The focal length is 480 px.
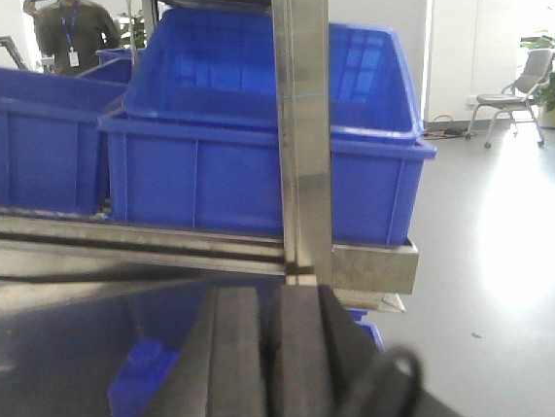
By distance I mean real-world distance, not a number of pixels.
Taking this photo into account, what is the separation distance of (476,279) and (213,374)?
2336mm

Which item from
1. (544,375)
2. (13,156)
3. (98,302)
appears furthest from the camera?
(544,375)

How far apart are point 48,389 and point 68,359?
0.143 ft

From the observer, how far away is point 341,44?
0.882m

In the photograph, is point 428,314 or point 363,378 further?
point 428,314

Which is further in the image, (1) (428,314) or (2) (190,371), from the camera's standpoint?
(1) (428,314)

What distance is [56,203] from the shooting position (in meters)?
0.747

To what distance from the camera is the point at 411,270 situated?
0.696m

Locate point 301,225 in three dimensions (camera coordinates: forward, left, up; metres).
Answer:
(0.626, -0.032, -0.022)

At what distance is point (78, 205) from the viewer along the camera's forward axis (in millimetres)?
752

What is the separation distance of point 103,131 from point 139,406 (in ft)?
1.587

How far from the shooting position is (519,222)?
278.5 cm

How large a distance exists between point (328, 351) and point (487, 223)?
9.707 feet

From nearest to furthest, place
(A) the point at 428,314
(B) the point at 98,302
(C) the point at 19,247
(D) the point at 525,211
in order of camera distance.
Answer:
1. (B) the point at 98,302
2. (C) the point at 19,247
3. (A) the point at 428,314
4. (D) the point at 525,211

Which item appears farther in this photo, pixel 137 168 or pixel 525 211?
pixel 525 211

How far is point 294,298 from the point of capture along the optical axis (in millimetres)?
111

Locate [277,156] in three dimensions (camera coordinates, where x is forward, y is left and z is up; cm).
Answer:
(65.9, 0.0, 7.3)

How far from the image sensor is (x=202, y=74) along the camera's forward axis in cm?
92.5

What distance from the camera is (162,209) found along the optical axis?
2.303ft

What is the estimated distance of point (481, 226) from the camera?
2.751m

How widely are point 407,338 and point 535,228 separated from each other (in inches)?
51.83

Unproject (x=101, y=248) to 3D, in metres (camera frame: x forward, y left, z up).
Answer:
(0.676, 0.246, -0.056)

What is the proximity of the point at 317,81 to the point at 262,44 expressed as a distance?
0.369 meters
